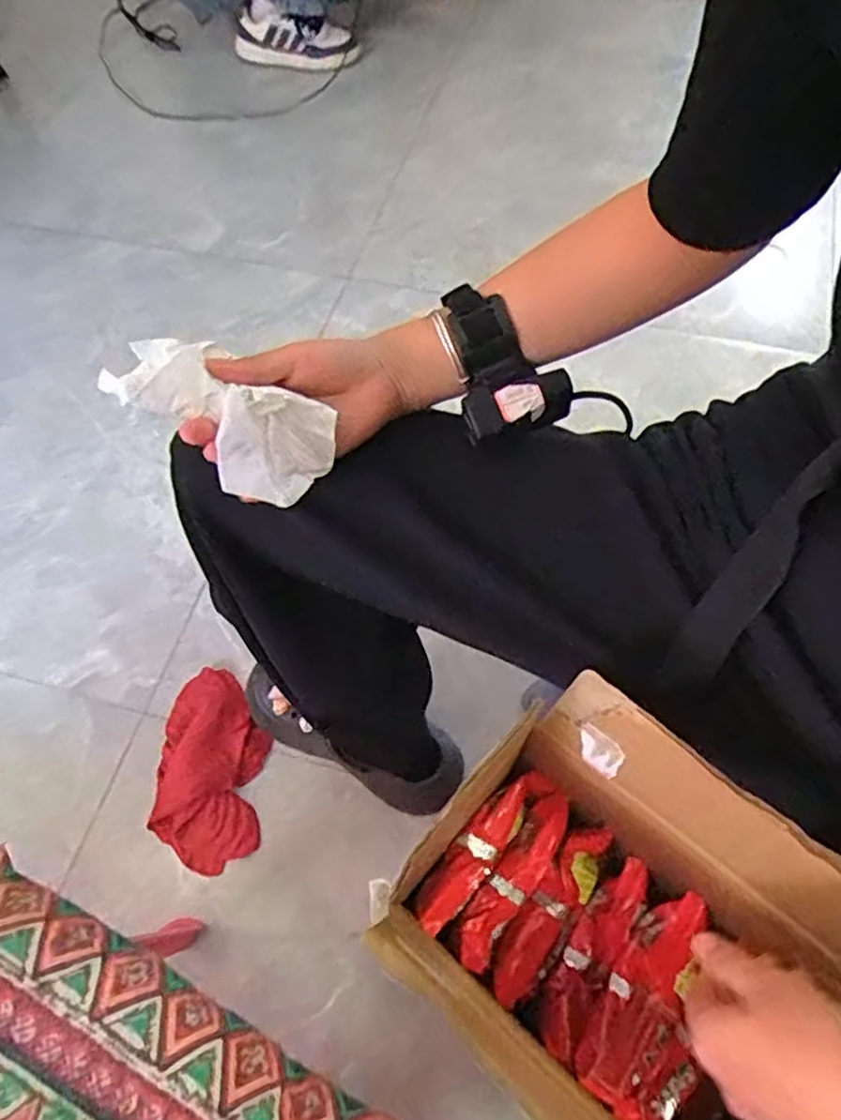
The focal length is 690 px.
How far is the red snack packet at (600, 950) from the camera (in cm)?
50.2
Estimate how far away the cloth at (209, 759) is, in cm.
82.5
